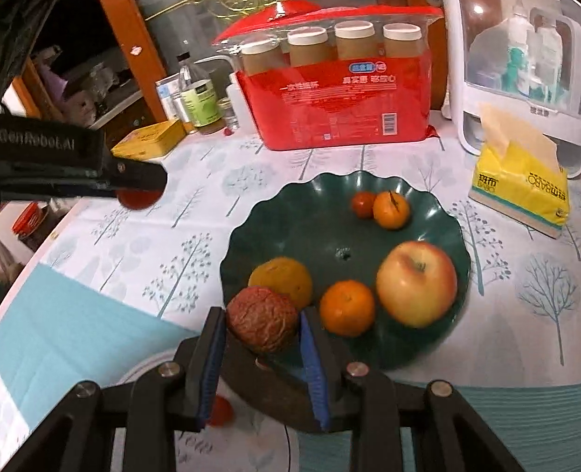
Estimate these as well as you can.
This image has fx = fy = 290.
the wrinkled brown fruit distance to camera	11.1 centimeters
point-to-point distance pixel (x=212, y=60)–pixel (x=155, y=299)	47.9 centimeters
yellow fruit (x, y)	(x=281, y=281)
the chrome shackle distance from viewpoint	no chrome shackle in view
